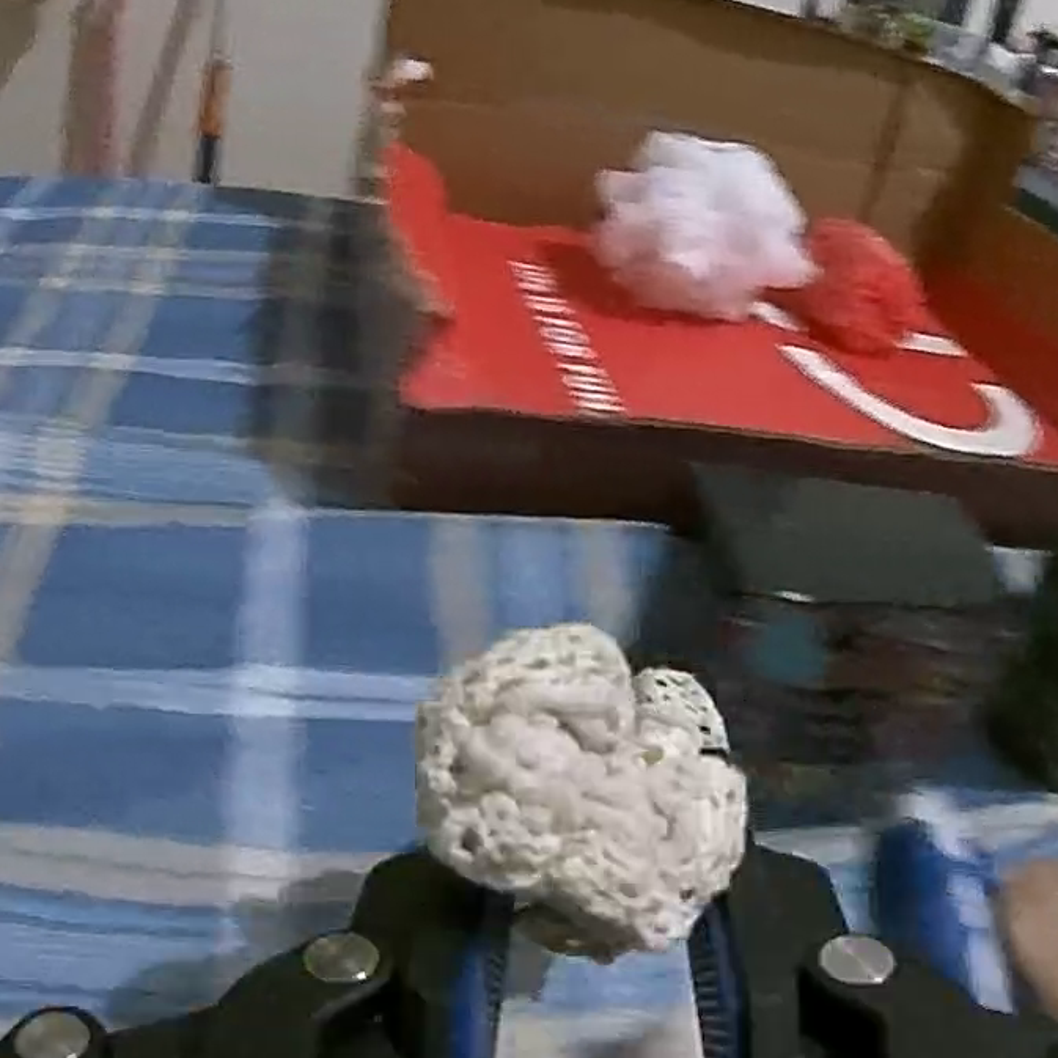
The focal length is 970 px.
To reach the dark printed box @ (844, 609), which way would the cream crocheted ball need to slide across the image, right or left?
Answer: right
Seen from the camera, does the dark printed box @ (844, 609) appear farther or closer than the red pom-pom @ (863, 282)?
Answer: closer
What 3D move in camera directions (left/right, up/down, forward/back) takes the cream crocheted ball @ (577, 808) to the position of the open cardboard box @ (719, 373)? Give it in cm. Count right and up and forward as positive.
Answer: 5.1, 8.9, 29.1
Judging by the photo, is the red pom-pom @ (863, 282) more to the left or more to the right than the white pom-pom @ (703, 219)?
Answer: right
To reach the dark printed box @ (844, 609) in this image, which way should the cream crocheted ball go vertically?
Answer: up
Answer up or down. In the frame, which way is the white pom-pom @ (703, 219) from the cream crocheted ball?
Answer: up
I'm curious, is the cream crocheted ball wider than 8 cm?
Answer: Nope.
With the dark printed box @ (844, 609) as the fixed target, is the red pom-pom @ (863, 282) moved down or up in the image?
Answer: down
